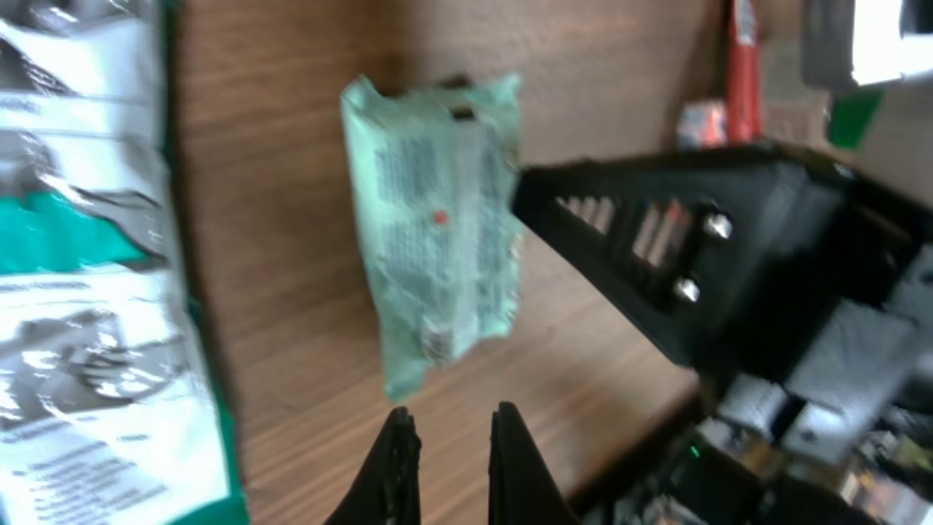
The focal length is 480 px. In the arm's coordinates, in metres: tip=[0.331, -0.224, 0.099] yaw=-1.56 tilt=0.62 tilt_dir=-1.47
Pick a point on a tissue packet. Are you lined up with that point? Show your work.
Tissue packet: at (432, 139)
Where the gripper would land, going straight down: (295, 256)
Gap right in the picture ≈ 0.044 m
Gap up in the picture ≈ 0.044 m
Picture right, in the arm's axes = (cos(yaw), sin(yaw)) = (cos(-1.56), sin(-1.56)) = (0.011, -1.000)
Picture up, in the arm's axes = (-sin(yaw), cos(yaw)) = (1.000, 0.011)
Move = gap right × picture right + gap up × picture up = 0.044 × (0.011, -1.000) + 0.044 × (1.000, 0.011) = (0.044, -0.044) m
Goal = tip + move = (0.331, -0.224) + (0.044, -0.044) = (0.375, -0.268) m
Length of the move = √(0.044² + (-0.044)²) = 0.062 m
Lined up (within 0.02 m)? 0.062 ≥ 0.02, so no
